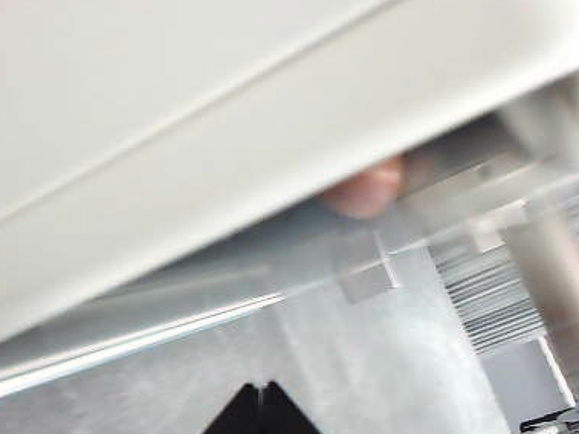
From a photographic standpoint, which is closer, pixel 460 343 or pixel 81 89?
pixel 81 89

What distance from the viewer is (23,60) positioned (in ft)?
0.357

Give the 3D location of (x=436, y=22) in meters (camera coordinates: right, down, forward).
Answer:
(0.019, -0.025, 0.091)

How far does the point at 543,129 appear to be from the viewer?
156 millimetres

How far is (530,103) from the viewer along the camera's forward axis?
0.145 m

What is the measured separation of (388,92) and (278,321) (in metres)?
0.382

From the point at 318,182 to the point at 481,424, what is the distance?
0.820 meters

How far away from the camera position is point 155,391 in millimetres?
316

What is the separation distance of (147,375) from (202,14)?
0.808ft

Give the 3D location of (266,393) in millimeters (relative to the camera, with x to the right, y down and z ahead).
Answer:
(-4, 30, 118)

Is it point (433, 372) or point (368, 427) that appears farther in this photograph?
point (433, 372)

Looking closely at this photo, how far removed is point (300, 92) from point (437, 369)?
0.717 meters

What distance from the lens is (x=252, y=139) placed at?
99 millimetres

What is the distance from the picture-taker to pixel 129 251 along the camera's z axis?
106 mm

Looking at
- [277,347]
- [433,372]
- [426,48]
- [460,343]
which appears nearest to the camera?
[426,48]

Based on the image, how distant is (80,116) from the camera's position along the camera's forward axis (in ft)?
0.347

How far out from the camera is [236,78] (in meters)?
0.098
